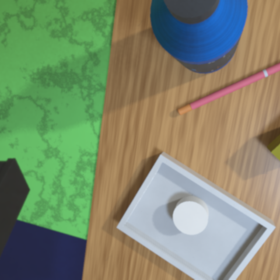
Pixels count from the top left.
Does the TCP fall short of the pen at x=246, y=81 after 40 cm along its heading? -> nope
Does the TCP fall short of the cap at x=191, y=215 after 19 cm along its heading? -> nope
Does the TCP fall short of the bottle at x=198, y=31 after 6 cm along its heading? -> yep
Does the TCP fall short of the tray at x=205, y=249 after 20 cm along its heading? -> nope
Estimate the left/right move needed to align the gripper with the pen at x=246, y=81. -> 7.8 cm right
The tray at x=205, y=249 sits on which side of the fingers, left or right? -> right
